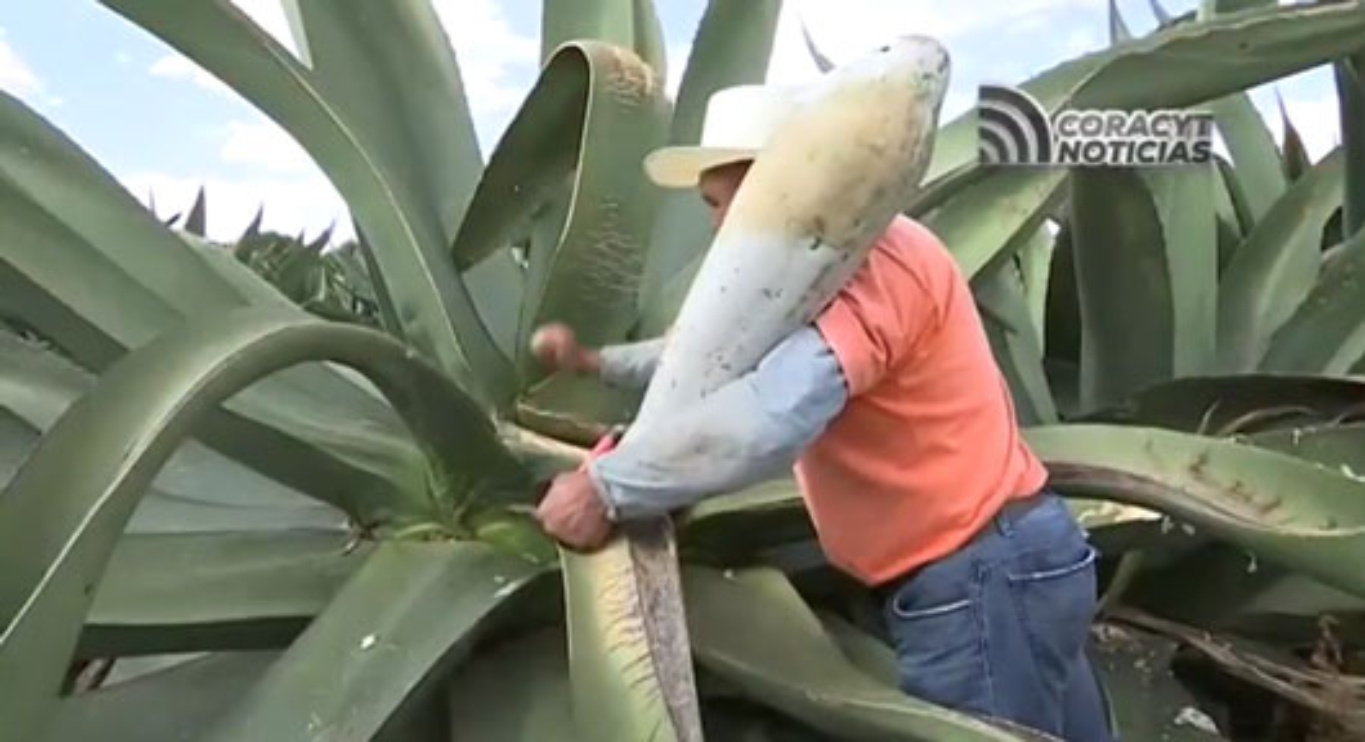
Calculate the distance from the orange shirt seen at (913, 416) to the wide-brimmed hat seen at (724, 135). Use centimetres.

49

